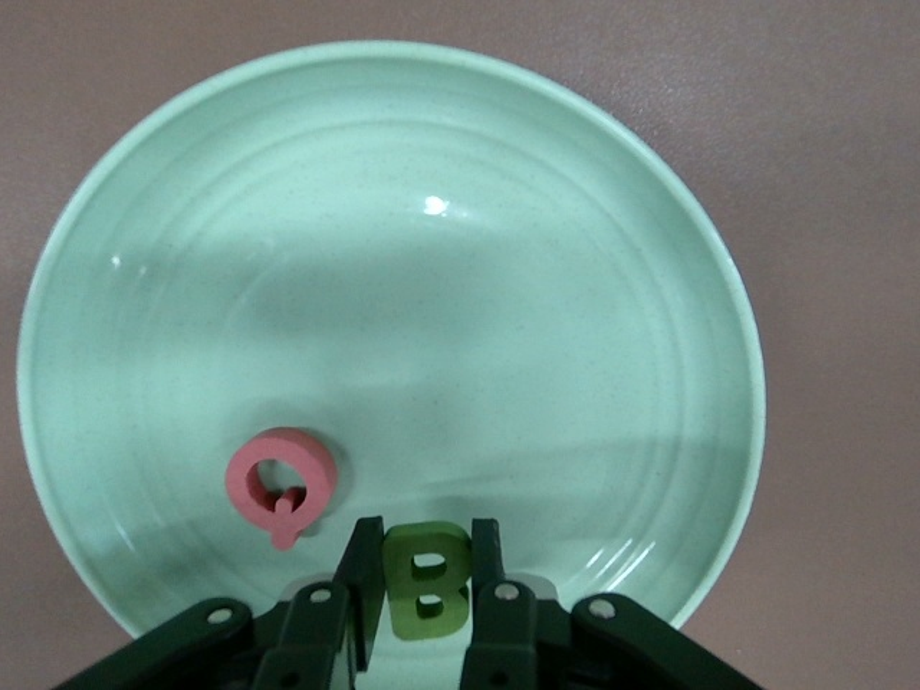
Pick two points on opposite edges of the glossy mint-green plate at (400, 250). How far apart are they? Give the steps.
True span ≈ 18.6 cm
Edges: (21, 342), (754, 329)
Span in pixels = √((754 - 21)² + (342 - 329)²) = 733 px
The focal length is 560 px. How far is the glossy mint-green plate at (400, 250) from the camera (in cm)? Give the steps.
Depth = focal length × true span / span in pixels = 560 × 18.6 / 733 = 14.2 cm
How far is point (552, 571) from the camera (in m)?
0.179
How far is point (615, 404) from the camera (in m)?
0.166
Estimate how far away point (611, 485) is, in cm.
17.1
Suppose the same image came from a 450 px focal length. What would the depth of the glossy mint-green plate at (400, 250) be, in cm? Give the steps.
Depth = focal length × true span / span in pixels = 450 × 18.6 / 733 = 11.4 cm
